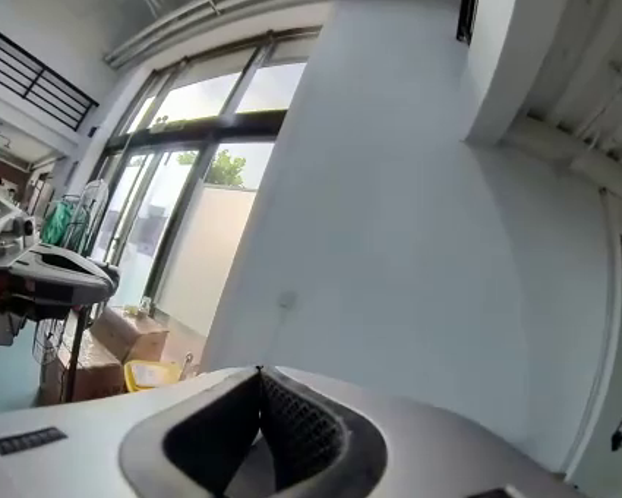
(1) Need the camera-distance difference: the point at [308, 218] minus the point at [420, 298]. (in cm) Digits only.
Solution: 19.1
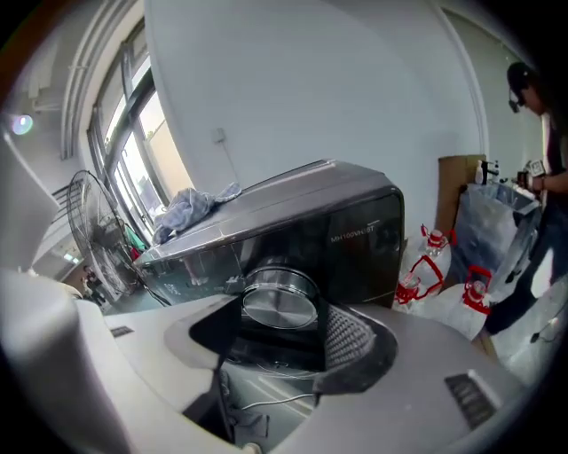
(2) Need the camera-distance difference: the point at [285, 119] minus the point at [239, 296]. (in cm) Digits only.
Solution: 51.2
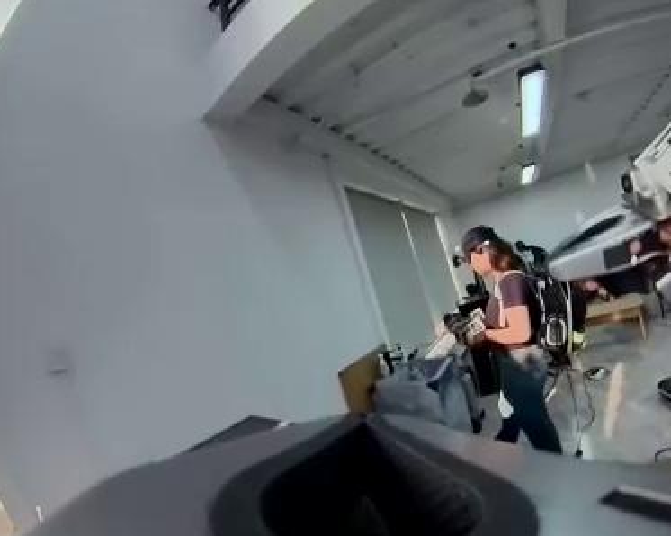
(3) Need the camera-distance difference: the point at [495, 202] minus the point at [303, 241]. (in cm) Digits only.
Solution: 226.9
